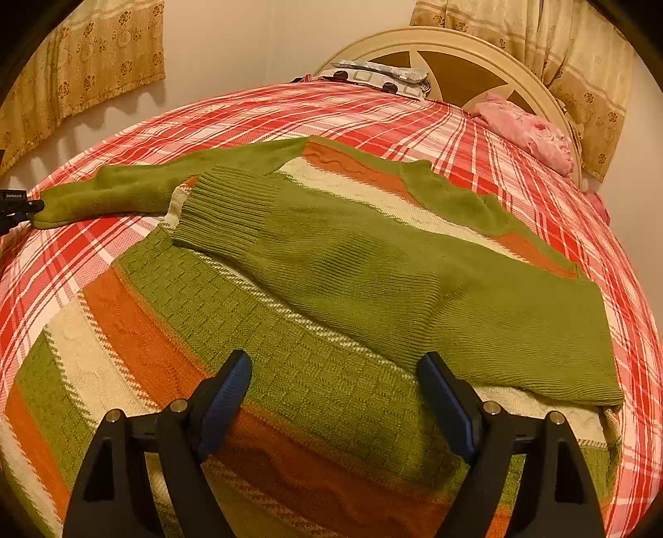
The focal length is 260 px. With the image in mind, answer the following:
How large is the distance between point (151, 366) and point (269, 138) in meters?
0.331

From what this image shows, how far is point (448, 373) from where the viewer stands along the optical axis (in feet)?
0.297

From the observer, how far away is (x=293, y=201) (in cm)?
16.3

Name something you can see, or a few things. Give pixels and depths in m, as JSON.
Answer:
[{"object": "stripy sweater", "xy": [315, 373], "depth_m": 0.109}]

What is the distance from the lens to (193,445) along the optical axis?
55mm

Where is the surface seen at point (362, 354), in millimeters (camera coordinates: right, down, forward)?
(14, 33, 118)

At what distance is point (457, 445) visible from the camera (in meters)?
0.064

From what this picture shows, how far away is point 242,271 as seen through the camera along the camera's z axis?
0.146 m

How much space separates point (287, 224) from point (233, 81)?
1989 millimetres

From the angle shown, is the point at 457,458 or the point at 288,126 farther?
the point at 288,126

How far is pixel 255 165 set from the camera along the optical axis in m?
0.226

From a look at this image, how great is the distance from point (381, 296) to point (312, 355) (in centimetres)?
4.5

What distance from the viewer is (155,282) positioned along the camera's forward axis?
0.132 metres

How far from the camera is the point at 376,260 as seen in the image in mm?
138

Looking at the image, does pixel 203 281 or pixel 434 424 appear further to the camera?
pixel 203 281

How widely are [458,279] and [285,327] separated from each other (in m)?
0.104

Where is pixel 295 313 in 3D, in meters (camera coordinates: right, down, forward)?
(-0.019, 0.015, 0.131)

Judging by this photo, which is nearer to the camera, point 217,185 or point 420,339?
point 420,339
